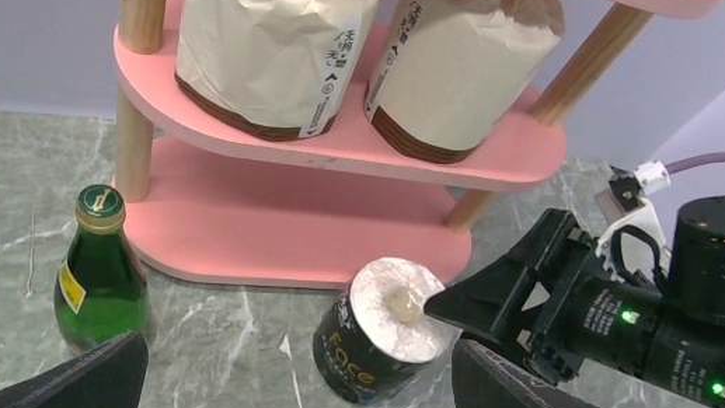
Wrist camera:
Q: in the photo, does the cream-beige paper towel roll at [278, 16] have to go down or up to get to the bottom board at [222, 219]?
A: down
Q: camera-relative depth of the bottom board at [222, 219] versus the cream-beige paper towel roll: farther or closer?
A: farther
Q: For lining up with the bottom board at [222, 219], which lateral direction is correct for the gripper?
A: left
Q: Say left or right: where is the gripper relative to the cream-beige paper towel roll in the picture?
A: right
